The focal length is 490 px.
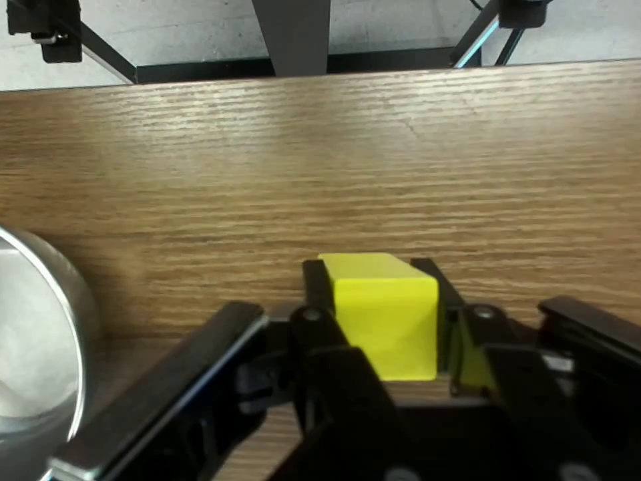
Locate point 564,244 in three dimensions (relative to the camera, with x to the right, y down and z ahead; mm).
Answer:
(102, 2, 213)

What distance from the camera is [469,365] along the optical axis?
4.72 inches

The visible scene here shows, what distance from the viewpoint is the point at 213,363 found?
0.104 metres

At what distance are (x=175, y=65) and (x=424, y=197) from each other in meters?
0.841

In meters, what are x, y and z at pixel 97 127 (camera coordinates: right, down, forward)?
(-0.098, -0.050, 0.210)

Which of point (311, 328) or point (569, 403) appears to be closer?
point (569, 403)

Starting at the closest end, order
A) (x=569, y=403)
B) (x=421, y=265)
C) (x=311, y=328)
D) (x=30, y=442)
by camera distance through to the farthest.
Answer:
(x=569, y=403), (x=311, y=328), (x=421, y=265), (x=30, y=442)

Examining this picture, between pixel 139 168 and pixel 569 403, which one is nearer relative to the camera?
pixel 569 403

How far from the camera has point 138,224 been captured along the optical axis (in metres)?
0.213

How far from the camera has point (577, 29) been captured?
2.975 feet

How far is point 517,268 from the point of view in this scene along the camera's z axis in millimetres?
214

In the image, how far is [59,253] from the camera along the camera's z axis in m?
0.193

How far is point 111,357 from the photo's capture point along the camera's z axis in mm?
217

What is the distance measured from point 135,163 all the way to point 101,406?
0.112m

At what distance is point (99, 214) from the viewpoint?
0.213 m

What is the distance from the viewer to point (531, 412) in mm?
88

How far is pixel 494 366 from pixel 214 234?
141 millimetres

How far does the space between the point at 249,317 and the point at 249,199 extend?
0.328 feet

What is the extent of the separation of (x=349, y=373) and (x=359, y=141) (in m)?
0.133

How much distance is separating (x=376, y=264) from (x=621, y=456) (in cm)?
8.3

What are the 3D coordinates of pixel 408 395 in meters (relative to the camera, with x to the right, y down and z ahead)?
(0.038, 0.068, 0.217)

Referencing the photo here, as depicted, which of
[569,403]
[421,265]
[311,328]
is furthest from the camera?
[421,265]

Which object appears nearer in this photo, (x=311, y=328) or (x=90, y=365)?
(x=311, y=328)
